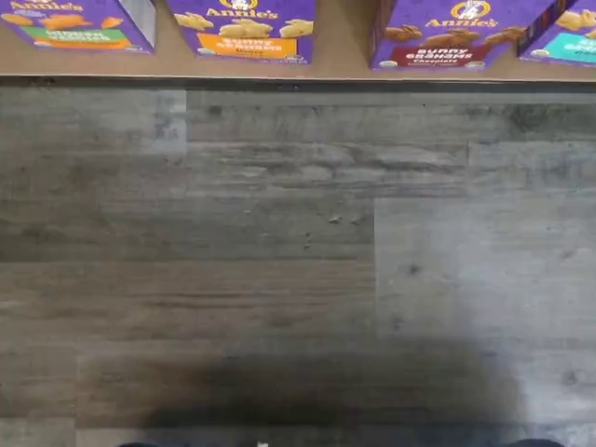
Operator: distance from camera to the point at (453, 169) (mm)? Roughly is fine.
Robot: 742 mm.
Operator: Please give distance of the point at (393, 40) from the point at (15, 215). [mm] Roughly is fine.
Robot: 519 mm.
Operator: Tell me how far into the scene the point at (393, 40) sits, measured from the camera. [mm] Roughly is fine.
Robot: 577 mm.
